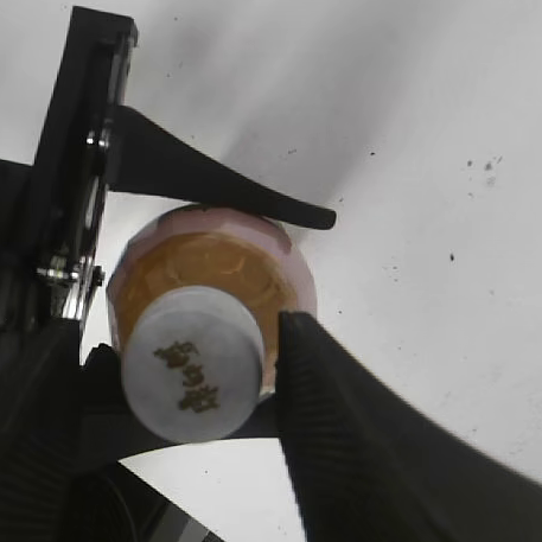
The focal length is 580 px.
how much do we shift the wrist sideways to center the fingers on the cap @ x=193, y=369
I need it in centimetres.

0.2 cm to the right

